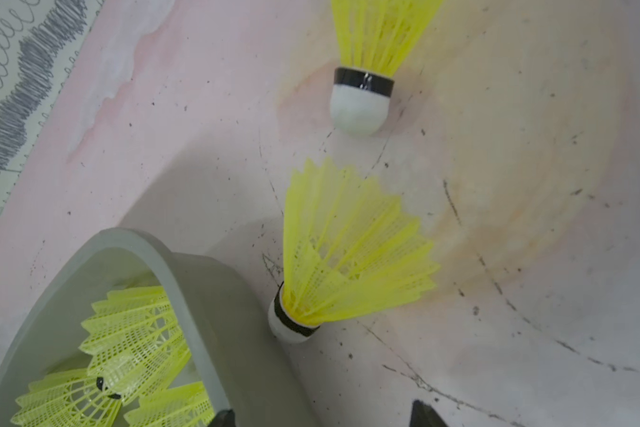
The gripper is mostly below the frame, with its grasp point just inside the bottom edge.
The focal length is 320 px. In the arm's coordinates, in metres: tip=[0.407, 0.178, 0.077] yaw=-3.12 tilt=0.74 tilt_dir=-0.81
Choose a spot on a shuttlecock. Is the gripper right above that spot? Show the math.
Shuttlecock: pixel (387, 1)
Spot straight below the gripper: (390, 371)
Offset right in the image ~ 0.014 m
Offset up in the image ~ 0.131 m
Image right, in the arm's axes = (cos(yaw), sin(yaw)) = (cos(-3.12), sin(-3.12)) = (-1.000, -0.022)
Image up, in the arm's axes = (-sin(yaw), cos(yaw)) = (0.022, -1.000)
Move = offset right * image right + offset up * image up = 0.014 * (-1.000, -0.022) + 0.131 * (0.022, -1.000) = (-0.011, -0.131) m
Goal = tip + move = (0.407, 0.178) + (-0.011, -0.131) = (0.396, 0.047) m
Distance to move = sqrt((-0.011)**2 + (-0.131)**2) = 0.131 m
Lined up (within 0.02 m)? 0.131 >= 0.02, so no
